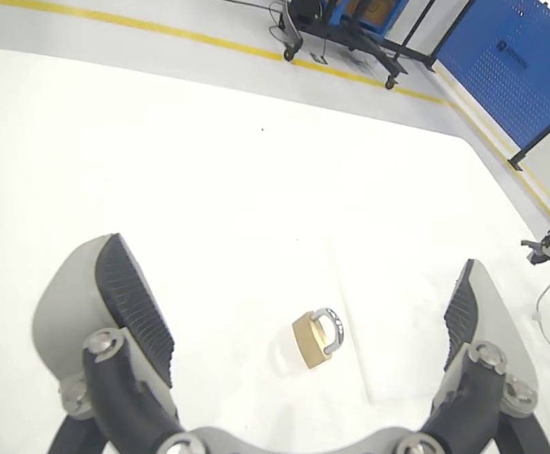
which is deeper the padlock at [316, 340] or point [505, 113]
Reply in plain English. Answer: Between the padlock at [316, 340] and point [505, 113], the more distant from the lens is point [505, 113].
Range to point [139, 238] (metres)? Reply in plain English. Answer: Seen from the camera, point [139, 238] lies at a depth of 0.302 meters.
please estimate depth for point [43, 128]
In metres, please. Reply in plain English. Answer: The depth of point [43, 128] is 0.326 meters.
